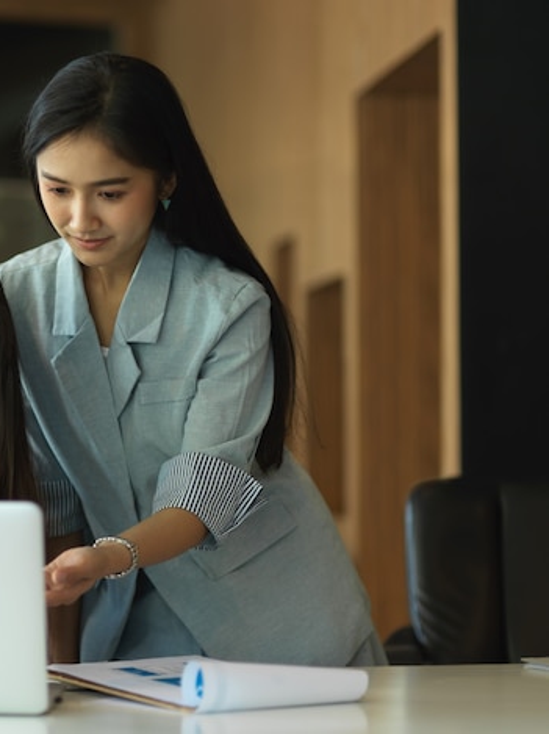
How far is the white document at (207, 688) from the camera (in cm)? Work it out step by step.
Endpoints: (52, 680), (368, 680)
True size ≈ 34.7 cm
Apparent size = 368 − 52 = 316 px
Focal length ≈ 2640 px
Distance = focal length × true size ÷ apparent size = 2640 × 34.7 ÷ 316 = 289.9 cm
